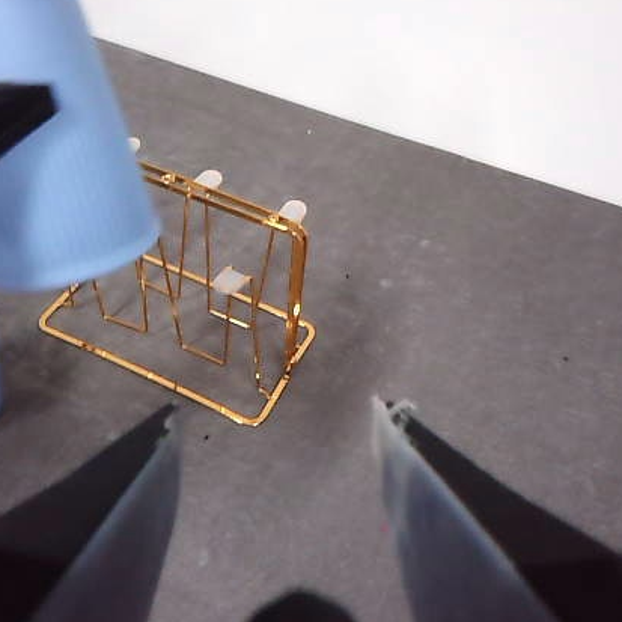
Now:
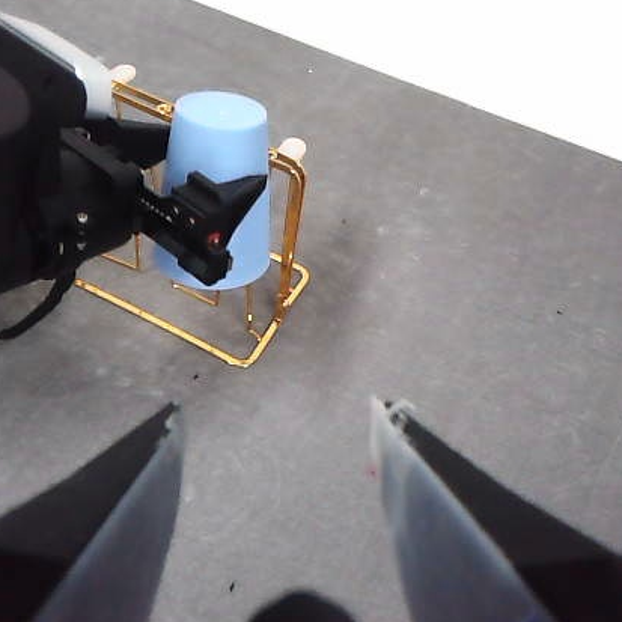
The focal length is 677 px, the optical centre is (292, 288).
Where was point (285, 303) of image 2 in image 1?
[292, 359]
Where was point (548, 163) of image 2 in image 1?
[546, 210]
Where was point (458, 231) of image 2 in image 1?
[460, 281]
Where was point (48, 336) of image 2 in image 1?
[60, 402]
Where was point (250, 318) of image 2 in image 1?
[259, 376]
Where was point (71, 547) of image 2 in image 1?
on the gripper
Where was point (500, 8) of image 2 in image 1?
[489, 65]
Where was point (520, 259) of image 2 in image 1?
[523, 307]
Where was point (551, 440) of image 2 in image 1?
[566, 489]
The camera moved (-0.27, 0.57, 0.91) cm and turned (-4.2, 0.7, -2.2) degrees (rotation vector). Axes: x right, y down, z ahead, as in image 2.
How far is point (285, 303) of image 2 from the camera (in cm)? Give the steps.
Match in image 1: (292, 359)
Lens distortion: small
Without the rotation = (292, 359) rotated by (4.2, -0.7, 2.2) degrees = (282, 309)
Disparity in y = 309 - 303 = 6 px, too small to triangulate
Depth ≈ 59.5 cm
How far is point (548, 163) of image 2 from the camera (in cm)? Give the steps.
Match in image 1: (546, 210)
Lens distortion: small
Without the rotation = (546, 210) rotated by (4.2, -0.7, 2.2) degrees = (543, 169)
Disparity in y = 169 - 163 = 6 px, too small to triangulate
Depth ≈ 78.6 cm
